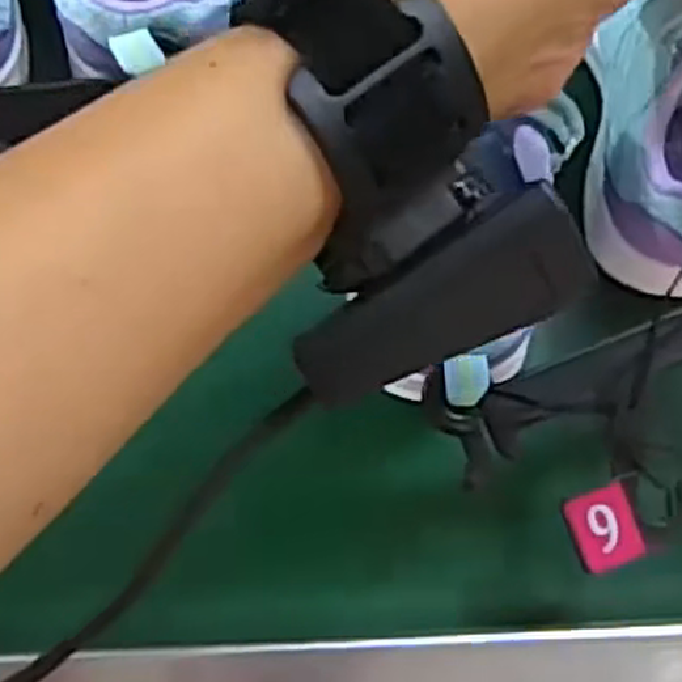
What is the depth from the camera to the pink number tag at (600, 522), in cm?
29.2
